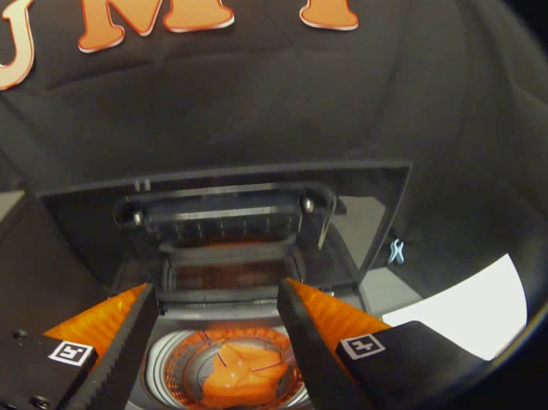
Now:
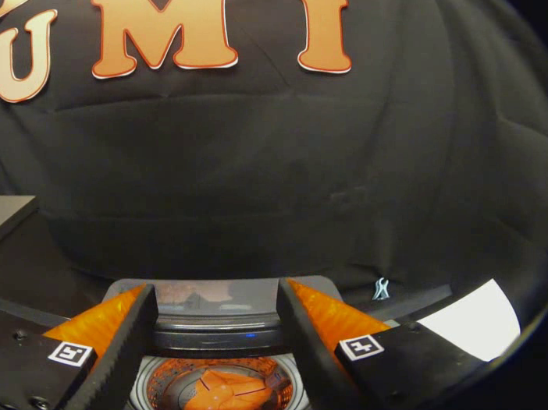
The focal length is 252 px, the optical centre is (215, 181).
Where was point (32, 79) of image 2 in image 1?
[18, 63]
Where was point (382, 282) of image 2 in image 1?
[397, 244]
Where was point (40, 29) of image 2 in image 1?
[18, 14]
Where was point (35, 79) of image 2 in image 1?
[21, 63]
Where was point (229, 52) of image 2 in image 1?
[224, 11]
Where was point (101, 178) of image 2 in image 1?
[104, 153]
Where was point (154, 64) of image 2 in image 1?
[143, 30]
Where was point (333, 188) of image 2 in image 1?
[346, 148]
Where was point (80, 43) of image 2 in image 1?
[61, 20]
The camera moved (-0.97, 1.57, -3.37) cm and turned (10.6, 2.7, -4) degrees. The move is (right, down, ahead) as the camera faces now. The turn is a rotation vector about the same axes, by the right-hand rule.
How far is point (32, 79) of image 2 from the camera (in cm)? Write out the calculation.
Same point in image 1: (18, 63)
Lens distortion: too large to triangulate
Estimated depth: about 52.7 cm
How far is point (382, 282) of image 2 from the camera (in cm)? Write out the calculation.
Same point in image 1: (397, 244)
Lens distortion: too large to triangulate
Estimated depth: about 94.3 cm
